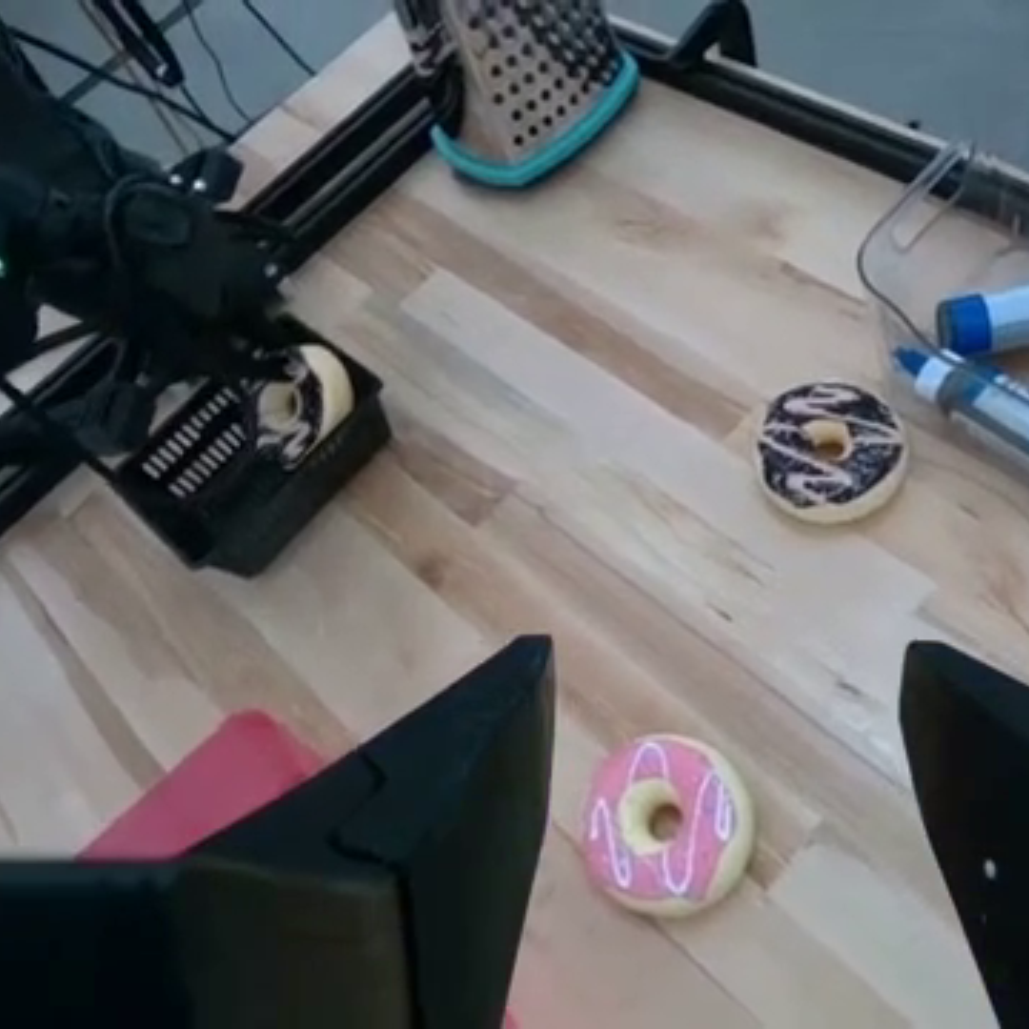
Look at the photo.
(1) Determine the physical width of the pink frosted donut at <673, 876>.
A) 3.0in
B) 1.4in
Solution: A)
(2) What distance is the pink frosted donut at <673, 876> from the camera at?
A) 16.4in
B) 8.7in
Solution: A)
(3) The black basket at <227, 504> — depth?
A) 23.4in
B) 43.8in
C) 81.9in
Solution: A)
